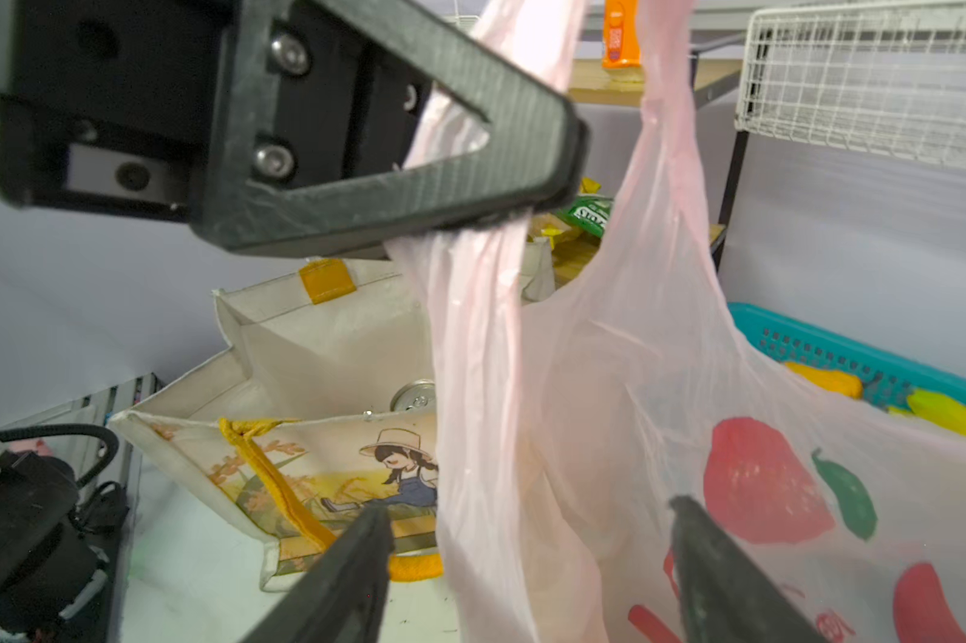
What's the lateral misalignment of the bag @ (316, 370) relative to the jaws?
A: 19.4 centimeters to the left B: 19.4 centimeters to the right
A

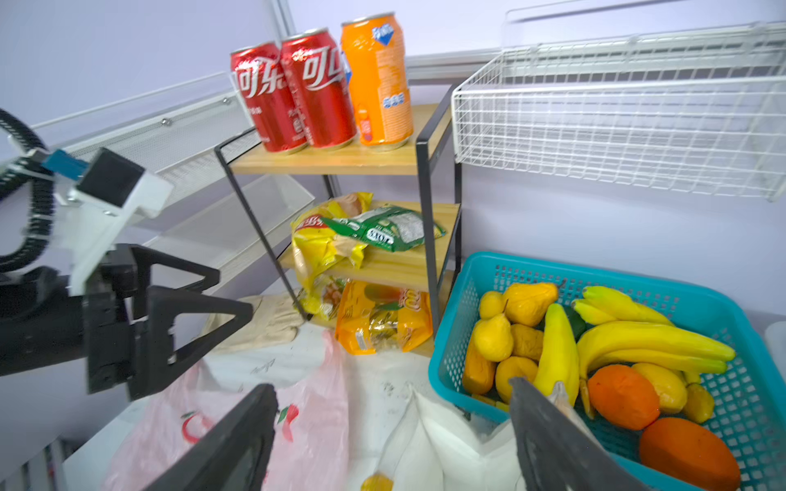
What's the lateral misalignment of the orange toy fruit @ (623, 396) relative to the jaws?
A: 29.1 centimeters to the right B: 29.1 centimeters to the left
A

